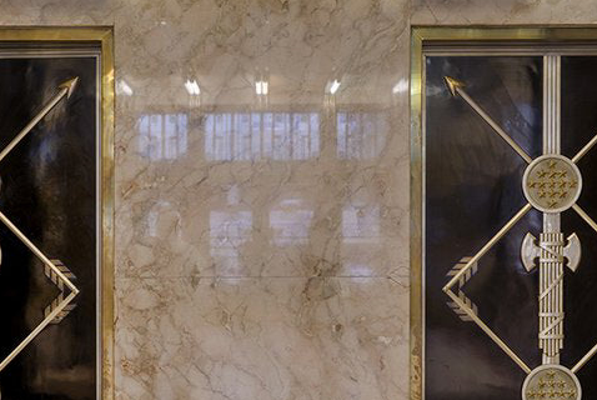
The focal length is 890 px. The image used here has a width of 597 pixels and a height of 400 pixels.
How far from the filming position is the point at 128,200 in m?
3.09

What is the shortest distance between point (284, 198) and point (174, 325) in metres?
0.59

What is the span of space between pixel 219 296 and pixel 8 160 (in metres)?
0.92

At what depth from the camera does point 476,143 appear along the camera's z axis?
331cm

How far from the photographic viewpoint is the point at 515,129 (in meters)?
3.32

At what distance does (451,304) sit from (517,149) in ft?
2.00

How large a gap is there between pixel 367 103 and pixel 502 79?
54cm

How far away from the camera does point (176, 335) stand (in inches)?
122

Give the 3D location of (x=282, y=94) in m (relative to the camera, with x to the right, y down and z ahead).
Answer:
(-0.06, -0.36, 3.14)

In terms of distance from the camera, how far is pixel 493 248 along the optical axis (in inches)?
130

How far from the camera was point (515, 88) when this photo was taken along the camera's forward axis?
3323 millimetres

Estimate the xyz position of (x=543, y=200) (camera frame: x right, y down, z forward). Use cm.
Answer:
(89, 1, 331)

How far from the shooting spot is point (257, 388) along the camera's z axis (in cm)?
310

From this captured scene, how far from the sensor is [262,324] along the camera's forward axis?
3107 millimetres

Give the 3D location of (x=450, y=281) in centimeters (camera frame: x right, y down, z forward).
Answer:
(55, 30, 329)

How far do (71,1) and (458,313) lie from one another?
1766 millimetres

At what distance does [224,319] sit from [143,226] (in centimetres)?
43

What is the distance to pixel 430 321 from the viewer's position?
3282 mm
